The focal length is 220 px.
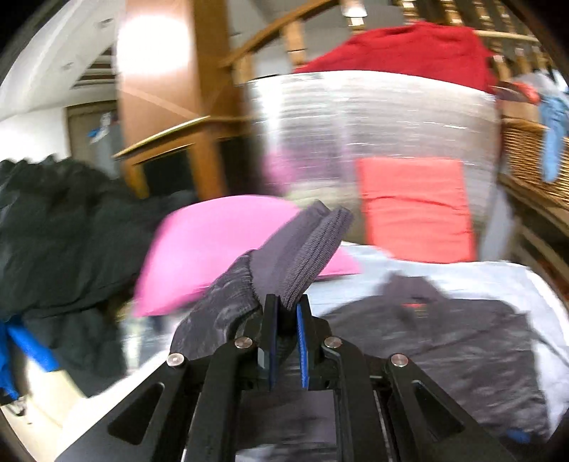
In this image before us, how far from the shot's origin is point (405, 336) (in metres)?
0.311

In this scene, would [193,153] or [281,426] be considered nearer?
[281,426]

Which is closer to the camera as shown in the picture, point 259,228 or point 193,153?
point 259,228

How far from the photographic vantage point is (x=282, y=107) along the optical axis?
75.5 centimetres

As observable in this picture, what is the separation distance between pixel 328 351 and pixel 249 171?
3.102 ft

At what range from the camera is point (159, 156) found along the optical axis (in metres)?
0.750

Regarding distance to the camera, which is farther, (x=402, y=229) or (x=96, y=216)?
(x=402, y=229)

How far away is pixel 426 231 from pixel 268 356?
707mm

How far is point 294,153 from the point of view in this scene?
86.3cm

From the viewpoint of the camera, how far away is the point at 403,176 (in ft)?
2.182

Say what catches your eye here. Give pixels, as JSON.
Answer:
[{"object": "wicker basket", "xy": [533, 156]}]

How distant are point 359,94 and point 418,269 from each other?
67.3 centimetres

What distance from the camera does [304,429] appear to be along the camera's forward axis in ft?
0.697

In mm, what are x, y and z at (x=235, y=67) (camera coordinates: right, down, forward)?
(-218, -805, 737)

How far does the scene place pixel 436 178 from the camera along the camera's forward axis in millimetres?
609

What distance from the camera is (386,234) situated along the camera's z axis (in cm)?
67.0

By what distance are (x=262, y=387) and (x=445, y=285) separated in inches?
20.48

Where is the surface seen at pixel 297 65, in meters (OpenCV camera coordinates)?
(0.061, -0.763, 0.702)
